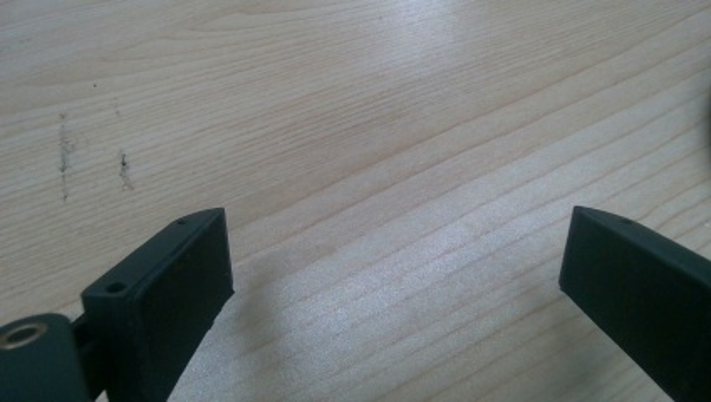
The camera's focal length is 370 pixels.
Prompt: When you look at this photo, can you tell me which of the two, the spot at pixel (436, 77) or the spot at pixel (606, 188), is positioned farther away from the camera that took it? Answer in JSON.
Response: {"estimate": "spot at pixel (436, 77)"}

Prompt: Depth of the spot at pixel (508, 248) from the viewer in inches? Answer in JSON.
Response: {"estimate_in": 4.4}

Prompt: Can you estimate how far the spot at pixel (606, 188) is from the spot at pixel (436, 77) in inches? Answer in JSON.
Response: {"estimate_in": 2.8}

Prompt: Camera-to-spot at pixel (255, 138) range in inches? Answer in JSON.
Response: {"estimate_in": 5.3}

